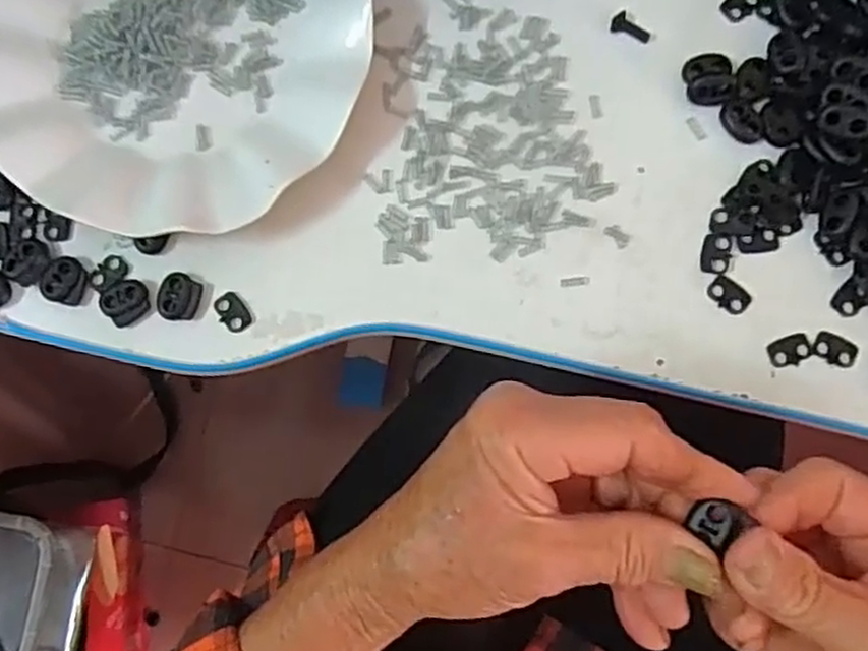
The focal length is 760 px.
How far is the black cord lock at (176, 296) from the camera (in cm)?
34.6
